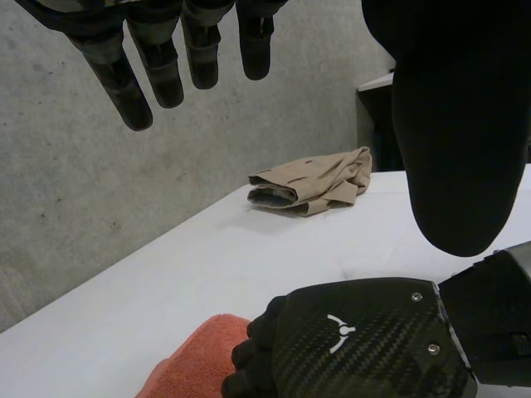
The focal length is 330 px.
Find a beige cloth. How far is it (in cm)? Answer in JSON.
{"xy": [307, 186], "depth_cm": 62.2}
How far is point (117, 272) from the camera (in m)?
0.643
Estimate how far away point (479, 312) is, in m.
0.155
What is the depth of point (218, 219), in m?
0.770
